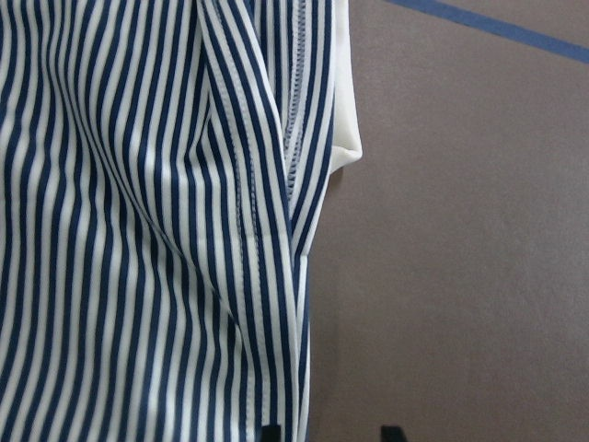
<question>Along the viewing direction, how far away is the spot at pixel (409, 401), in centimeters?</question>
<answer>I'd estimate 18.3 centimeters.</answer>
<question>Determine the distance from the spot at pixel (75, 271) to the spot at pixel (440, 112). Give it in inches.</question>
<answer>Looks like 7.2 inches.</answer>
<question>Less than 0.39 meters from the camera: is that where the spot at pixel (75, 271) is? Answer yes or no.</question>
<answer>Yes.</answer>
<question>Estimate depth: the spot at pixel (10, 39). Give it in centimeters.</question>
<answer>Maybe 17.9 centimeters.</answer>
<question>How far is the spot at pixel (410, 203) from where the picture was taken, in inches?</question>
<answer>8.0 inches, roughly.</answer>
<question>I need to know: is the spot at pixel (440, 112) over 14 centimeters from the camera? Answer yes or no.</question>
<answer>Yes.</answer>
